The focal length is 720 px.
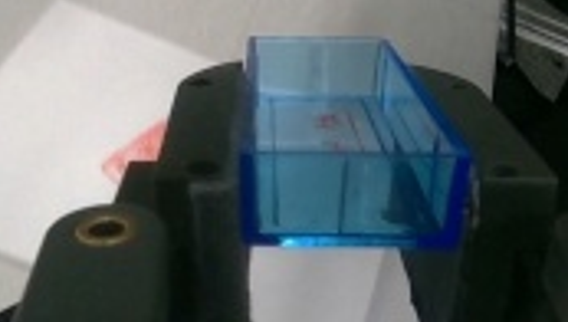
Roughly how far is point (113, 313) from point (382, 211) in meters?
0.036

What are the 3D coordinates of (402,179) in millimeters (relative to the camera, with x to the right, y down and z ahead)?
(14, 2, 86)

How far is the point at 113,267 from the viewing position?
0.073 meters

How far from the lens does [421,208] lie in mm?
87

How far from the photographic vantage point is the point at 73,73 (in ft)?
0.842

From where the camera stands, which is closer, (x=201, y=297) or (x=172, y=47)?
(x=201, y=297)

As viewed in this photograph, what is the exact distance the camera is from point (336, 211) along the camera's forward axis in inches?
3.42

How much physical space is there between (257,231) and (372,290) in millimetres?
158

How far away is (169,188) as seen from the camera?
0.084m

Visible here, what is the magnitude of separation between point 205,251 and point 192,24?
0.700 feet

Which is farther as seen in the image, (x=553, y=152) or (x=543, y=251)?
(x=553, y=152)

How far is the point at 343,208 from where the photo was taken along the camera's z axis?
8.7 cm

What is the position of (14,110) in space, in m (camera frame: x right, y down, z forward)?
(-0.091, -0.017, 0.241)

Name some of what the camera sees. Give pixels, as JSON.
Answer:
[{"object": "little clear blue cap", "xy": [349, 146]}]

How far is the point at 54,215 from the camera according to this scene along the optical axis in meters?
0.223

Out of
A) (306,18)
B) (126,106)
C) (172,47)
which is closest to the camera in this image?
(126,106)

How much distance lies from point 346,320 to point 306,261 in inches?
0.93

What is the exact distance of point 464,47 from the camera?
323 millimetres
